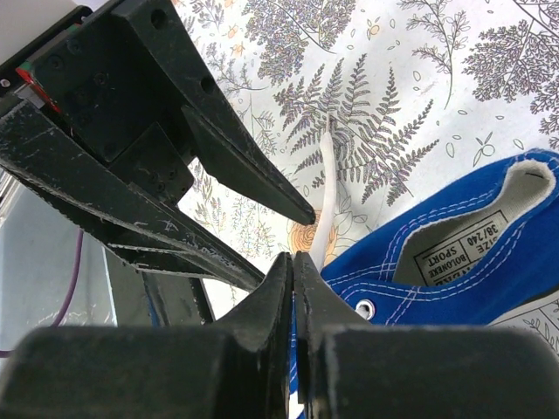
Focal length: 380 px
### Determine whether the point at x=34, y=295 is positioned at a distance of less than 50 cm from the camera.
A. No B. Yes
A

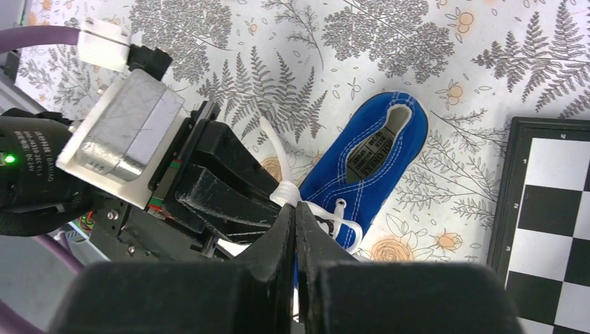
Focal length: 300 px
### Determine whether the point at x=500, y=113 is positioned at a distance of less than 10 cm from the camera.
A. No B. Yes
A

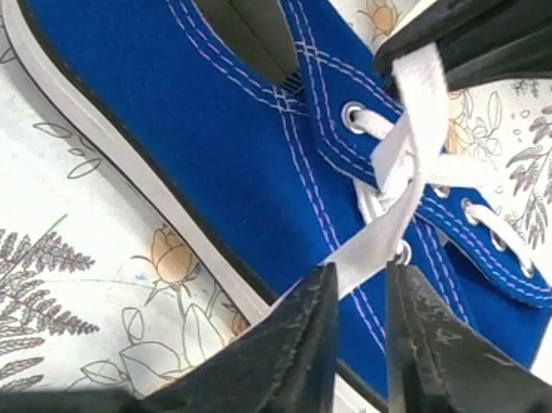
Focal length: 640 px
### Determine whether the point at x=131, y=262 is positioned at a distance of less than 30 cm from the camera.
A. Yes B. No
A

